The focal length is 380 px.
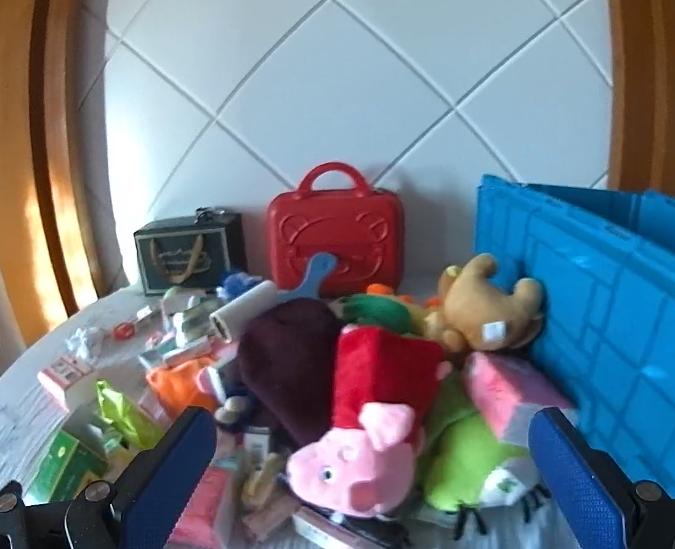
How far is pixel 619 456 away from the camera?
23.3 cm

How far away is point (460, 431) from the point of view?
13.48 inches

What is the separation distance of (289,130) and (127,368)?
65.7 cm

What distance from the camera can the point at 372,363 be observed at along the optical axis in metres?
0.35

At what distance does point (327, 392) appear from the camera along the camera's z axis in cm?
42.2

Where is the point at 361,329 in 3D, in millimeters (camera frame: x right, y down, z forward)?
(24, 56, 379)

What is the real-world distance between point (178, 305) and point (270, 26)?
27.50 inches

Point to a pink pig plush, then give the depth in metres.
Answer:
(363, 463), 0.306 metres

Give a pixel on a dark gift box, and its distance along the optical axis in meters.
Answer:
(190,251), 0.897 meters

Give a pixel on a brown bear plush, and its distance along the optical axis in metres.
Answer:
(486,309), 0.367 metres

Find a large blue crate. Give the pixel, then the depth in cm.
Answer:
(658, 334), 20.4 cm

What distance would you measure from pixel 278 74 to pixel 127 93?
446 mm

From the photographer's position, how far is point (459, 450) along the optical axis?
1.077 feet

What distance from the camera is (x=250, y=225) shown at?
99.4cm

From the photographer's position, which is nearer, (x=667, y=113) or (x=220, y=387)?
(x=220, y=387)

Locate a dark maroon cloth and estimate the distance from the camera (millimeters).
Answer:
(289,365), 437 millimeters

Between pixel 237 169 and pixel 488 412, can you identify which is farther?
pixel 237 169

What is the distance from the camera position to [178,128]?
903 millimetres

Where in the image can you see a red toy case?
(335, 232)

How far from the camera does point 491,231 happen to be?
1.787 ft

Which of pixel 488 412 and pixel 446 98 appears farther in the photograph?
pixel 446 98

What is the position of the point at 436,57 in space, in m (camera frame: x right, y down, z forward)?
(0.231, -0.539, 0.804)

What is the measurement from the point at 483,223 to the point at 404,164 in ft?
1.30
